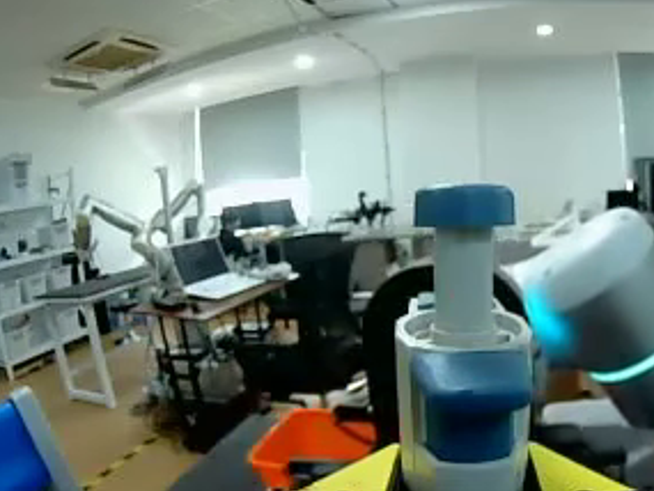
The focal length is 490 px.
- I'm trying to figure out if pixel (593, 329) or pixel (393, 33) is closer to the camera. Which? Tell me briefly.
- Pixel (593, 329), it seems.
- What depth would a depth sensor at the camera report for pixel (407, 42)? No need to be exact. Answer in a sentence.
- It's roughly 14 feet from the lens.
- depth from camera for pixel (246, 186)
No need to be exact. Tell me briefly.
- 20 feet from the camera.
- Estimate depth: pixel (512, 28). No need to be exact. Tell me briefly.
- Estimated at 13 feet.
